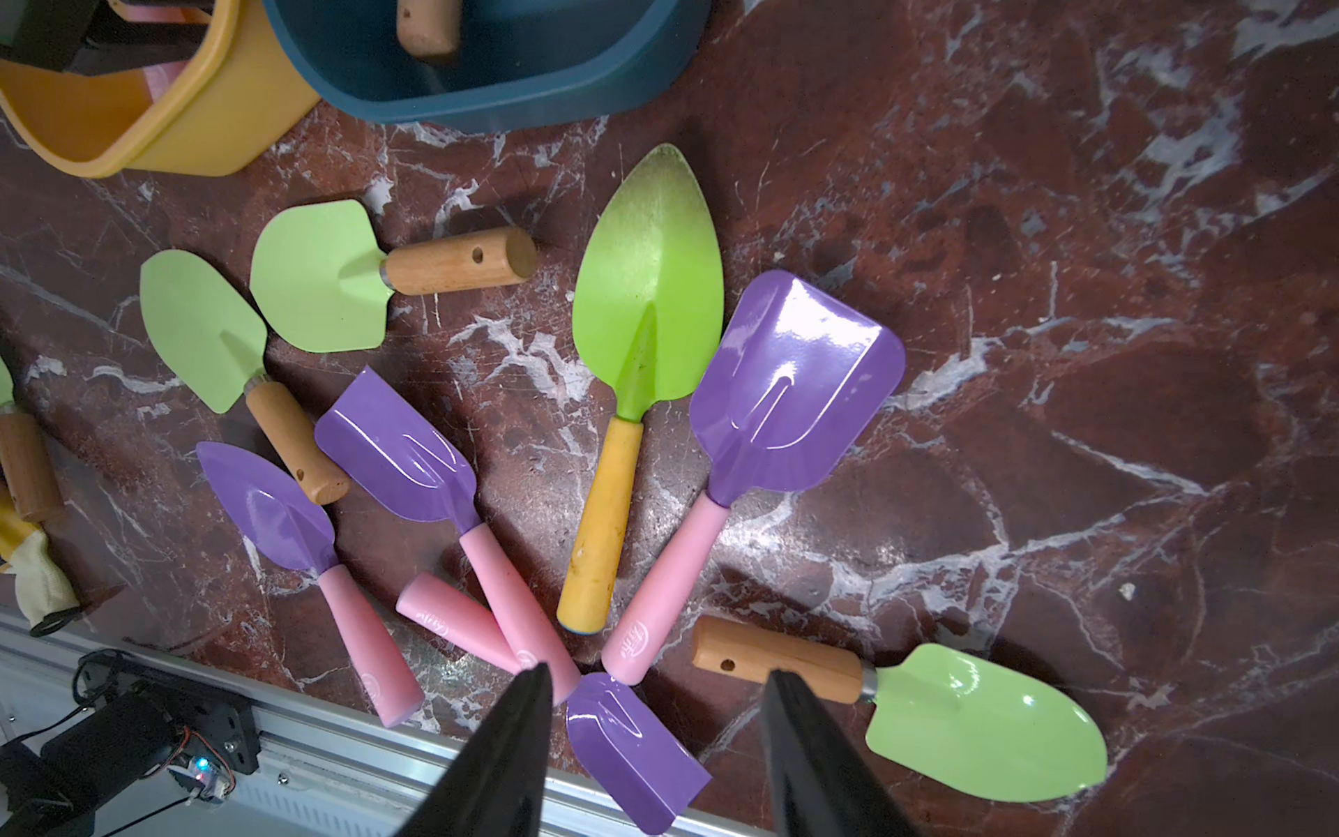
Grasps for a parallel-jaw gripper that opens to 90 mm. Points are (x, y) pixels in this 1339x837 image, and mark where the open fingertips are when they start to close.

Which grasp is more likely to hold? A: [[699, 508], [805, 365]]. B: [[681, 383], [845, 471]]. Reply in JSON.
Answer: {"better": "B", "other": "too_narrow"}

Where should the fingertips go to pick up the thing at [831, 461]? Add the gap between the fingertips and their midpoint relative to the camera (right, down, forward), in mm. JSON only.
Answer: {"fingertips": [[683, 471], [759, 518]], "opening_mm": 42, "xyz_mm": [33, 34, 234]}

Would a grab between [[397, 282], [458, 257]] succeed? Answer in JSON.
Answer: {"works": false, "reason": "finger_hits_object"}

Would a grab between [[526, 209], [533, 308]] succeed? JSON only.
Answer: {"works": true}

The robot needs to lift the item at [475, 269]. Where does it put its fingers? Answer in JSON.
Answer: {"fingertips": [[458, 216], [473, 312]]}

